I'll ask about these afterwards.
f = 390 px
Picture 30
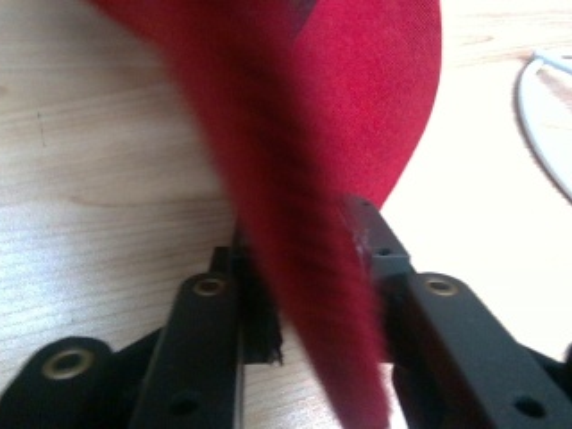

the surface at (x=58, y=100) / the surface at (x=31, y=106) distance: 0.9 centimetres
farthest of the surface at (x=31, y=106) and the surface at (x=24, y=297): the surface at (x=31, y=106)
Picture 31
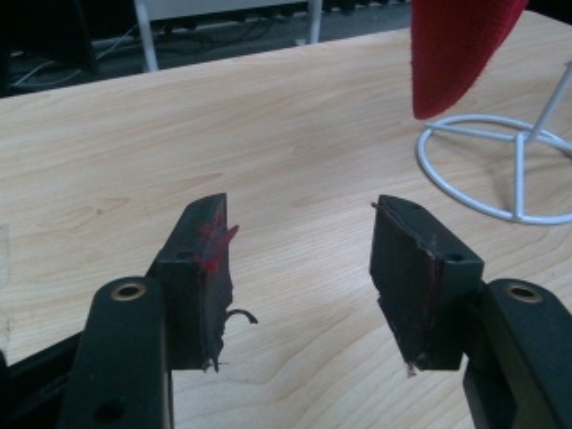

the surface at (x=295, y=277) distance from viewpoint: 23.5 centimetres
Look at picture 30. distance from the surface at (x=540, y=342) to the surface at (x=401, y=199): 7.3 centimetres
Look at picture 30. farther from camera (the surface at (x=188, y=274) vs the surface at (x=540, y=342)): the surface at (x=540, y=342)
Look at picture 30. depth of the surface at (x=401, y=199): 16.0 centimetres
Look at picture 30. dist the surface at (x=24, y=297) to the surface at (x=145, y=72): 9.7 centimetres
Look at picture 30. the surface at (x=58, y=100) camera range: 13.9 centimetres
